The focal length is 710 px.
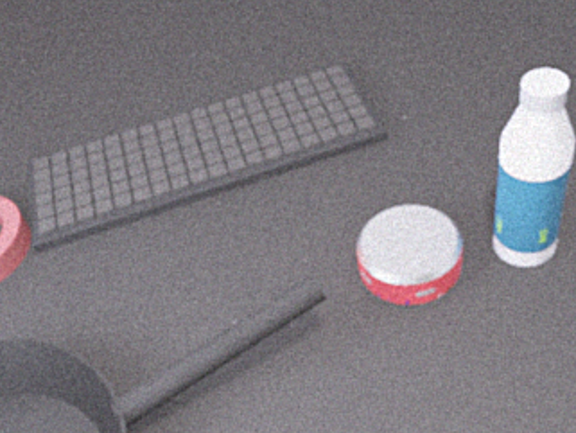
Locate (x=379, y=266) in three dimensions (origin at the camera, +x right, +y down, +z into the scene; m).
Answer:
(0.073, 0.041, 0.561)

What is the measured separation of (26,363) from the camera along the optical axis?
0.565 meters

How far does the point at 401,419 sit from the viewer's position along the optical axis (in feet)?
1.653

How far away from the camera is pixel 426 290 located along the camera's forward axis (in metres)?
0.555

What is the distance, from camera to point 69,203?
706mm

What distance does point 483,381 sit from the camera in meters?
0.513

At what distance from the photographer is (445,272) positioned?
0.551 metres

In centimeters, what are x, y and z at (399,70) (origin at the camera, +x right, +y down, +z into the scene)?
(12.1, -15.6, 78.8)

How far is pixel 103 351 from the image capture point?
0.596 m

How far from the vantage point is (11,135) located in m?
0.830

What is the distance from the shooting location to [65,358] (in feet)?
1.794
